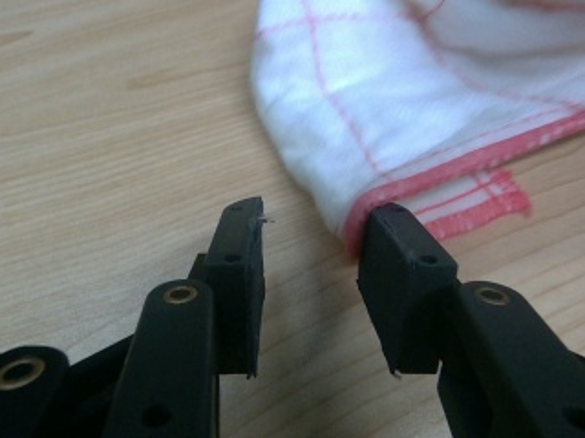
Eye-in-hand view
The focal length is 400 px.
depth reading for point <498, 137> (meters) = 0.138
farther from camera (point <298, 296> vs point <245, 347>) = point <298, 296>
point-to-point distance point <298, 296>–point <125, 117> (meters) = 0.097
nearer the camera, point <309, 229> or point <364, 223> = point <364, 223>
nearer of point <125, 117> and point <384, 203> = point <384, 203>
